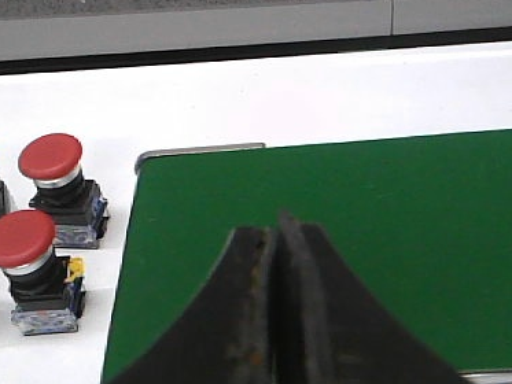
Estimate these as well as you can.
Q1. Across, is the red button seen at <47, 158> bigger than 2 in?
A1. No

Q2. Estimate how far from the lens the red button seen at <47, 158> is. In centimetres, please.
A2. 40.6 cm

